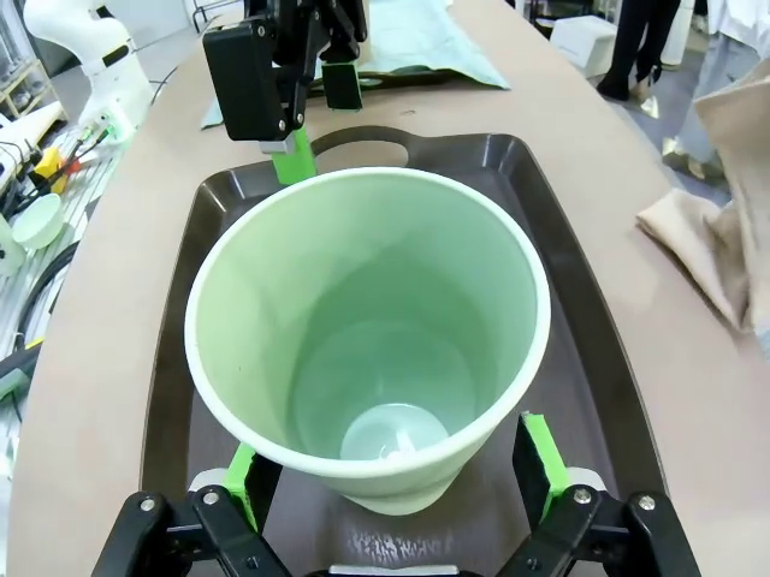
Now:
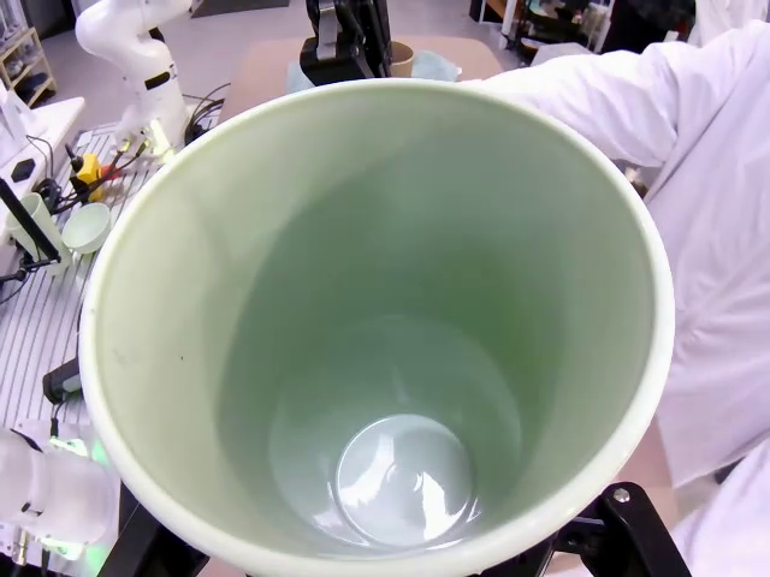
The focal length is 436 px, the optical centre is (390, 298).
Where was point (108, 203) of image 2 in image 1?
[68, 196]
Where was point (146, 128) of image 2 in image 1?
[106, 112]
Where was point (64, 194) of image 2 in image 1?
[25, 192]
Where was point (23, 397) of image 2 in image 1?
out of view
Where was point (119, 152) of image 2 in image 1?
[80, 140]
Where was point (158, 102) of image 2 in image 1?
[117, 82]
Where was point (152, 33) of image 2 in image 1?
[100, 12]
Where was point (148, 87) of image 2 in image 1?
[106, 64]
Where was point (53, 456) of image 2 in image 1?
out of view
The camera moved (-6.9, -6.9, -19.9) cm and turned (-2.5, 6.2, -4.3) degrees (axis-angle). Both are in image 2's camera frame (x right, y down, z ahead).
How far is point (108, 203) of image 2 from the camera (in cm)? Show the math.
Match in image 1: (68, 196)
Lens distortion: too large to triangulate
Estimated depth ≈ 78.7 cm
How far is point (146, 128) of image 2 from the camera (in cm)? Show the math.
Match in image 1: (106, 112)
Lens distortion: too large to triangulate
Estimated depth ≈ 79.7 cm
